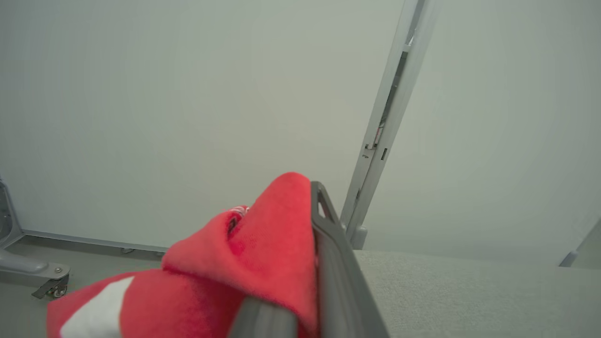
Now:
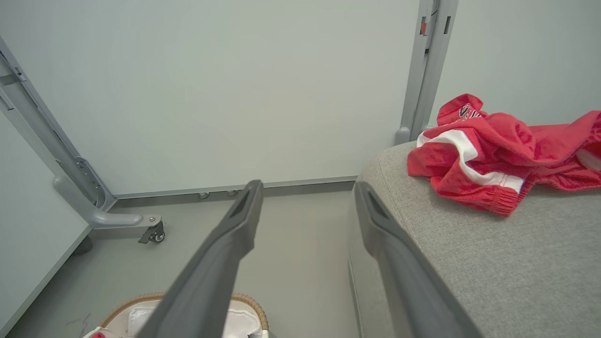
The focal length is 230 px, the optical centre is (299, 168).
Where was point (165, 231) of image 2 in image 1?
[69, 286]
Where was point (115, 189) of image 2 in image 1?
[26, 224]
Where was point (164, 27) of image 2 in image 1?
[142, 91]
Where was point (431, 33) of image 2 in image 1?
[371, 155]
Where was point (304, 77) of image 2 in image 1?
[262, 164]
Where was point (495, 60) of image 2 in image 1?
[418, 186]
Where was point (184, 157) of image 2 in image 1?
[120, 208]
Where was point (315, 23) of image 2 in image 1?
[281, 125]
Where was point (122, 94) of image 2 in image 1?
[75, 134]
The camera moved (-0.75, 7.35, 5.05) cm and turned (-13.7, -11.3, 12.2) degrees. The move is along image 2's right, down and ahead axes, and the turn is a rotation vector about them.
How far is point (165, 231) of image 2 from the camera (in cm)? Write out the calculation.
Match in image 1: (69, 286)
Lens distortion: too large to triangulate
Depth: about 72.2 cm
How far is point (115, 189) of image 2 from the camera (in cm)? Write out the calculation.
Match in image 1: (26, 224)
Lens distortion: too large to triangulate
Depth: about 75.0 cm
